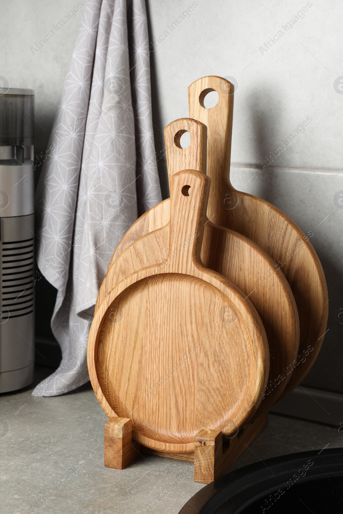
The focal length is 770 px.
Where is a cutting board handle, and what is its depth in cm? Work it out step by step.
Pixel: (217, 139)
Opposite edges: (211, 75), (224, 225)
Size in pixels = sqrt((224 - 211)^2 + (225 - 75)^2) = 151 px
Actual size: about 20.6 cm
Depth = focal length * actual size / size in pixels = 770 * 20.6 / 151 = 105.0 cm
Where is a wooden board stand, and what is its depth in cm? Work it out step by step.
Pixel: (203, 455)
Opposite edges: (104, 447), (246, 447)
Size in pixels = 246 - 104 = 142 px
Actual size: about 17.8 cm
Depth = focal length * actual size / size in pixels = 770 * 17.8 / 142 = 96.5 cm
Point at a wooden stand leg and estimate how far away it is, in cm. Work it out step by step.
Pixel: (222, 449)
Opposite edges: (194, 469), (267, 416)
Size in pixels = sqrt((267 - 194)^2 + (469 - 416)^2) = 90 px
Actual size: about 11.0 cm
Depth = focal length * actual size / size in pixels = 770 * 11.0 / 90 = 94.1 cm
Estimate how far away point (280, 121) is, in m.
1.09
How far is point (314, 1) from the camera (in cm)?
105.1
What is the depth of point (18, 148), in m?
1.18
